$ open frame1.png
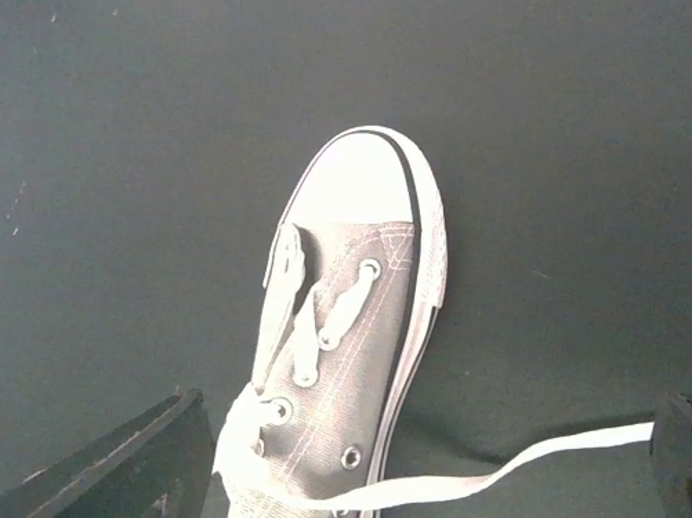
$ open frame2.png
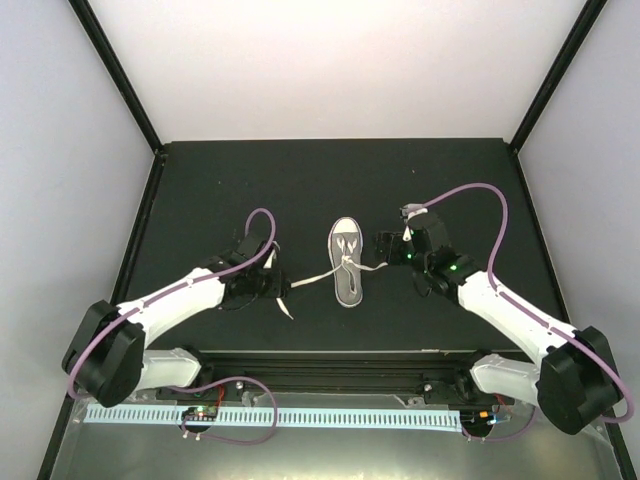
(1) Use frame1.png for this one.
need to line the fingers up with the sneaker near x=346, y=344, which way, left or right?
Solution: Left
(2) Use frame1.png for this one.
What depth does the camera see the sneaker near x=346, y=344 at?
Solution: 214 millimeters
